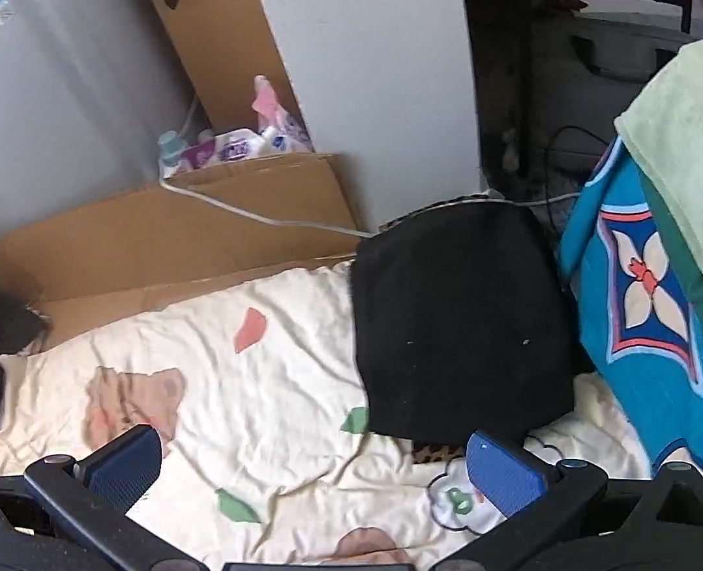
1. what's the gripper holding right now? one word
Nothing
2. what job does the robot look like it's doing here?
Probably folding or tidying cloth
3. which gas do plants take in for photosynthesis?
Carbon dioxide
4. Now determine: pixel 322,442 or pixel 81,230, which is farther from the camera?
pixel 81,230
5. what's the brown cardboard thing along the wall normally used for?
Cardboard like that is normally used for packing and storing things.
